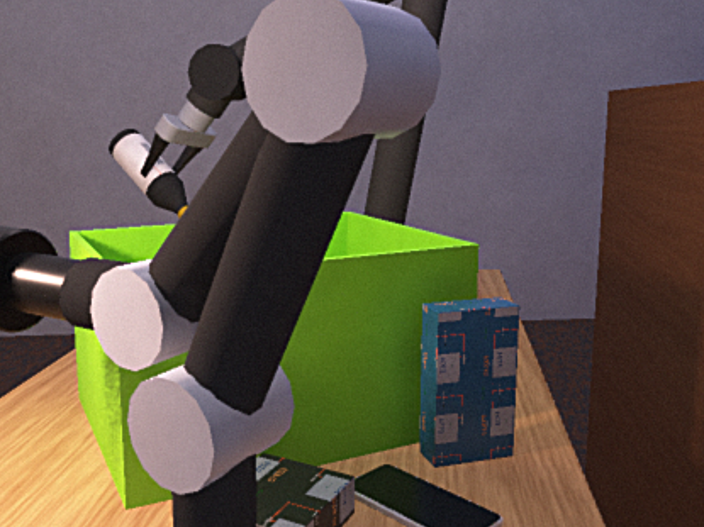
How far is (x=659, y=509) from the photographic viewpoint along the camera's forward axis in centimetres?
125.0

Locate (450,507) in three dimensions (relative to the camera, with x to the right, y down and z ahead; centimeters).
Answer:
(8.8, 22.3, 68.8)

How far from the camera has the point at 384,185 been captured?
1189 millimetres

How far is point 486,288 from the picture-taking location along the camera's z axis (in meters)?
1.546

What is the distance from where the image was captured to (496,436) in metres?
0.796

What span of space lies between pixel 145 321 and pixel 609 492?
1.391 m

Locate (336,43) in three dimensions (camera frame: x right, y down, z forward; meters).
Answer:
(-0.007, -0.090, 0.294)

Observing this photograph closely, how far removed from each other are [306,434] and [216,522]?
14.15 inches

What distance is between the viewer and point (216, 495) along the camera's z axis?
0.402 meters

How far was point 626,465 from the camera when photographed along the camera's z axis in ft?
4.754

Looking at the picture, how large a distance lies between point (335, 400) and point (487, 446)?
170 millimetres

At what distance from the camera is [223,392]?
1.251 ft

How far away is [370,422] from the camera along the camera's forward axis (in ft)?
2.619

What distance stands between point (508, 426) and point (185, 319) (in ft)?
1.538

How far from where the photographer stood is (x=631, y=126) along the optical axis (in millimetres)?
1440

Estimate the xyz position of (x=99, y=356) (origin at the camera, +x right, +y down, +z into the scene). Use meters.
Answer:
(-0.265, 0.097, 0.753)

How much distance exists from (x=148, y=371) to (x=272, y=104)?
0.419 m
